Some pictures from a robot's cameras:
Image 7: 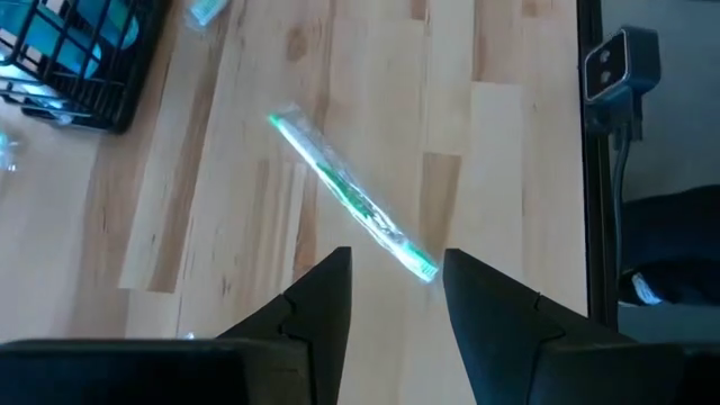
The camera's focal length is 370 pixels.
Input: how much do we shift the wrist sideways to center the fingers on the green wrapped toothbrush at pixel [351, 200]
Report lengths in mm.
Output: left 19mm
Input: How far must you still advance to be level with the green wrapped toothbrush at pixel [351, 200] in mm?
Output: 171mm
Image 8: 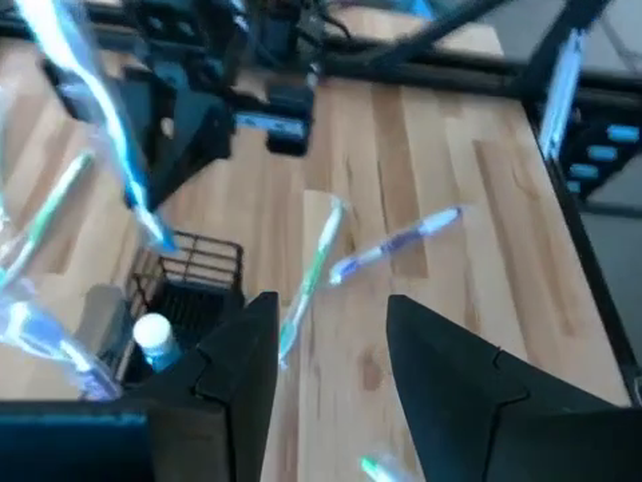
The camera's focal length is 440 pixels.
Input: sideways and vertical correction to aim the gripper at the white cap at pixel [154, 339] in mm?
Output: left 100mm, down 96mm
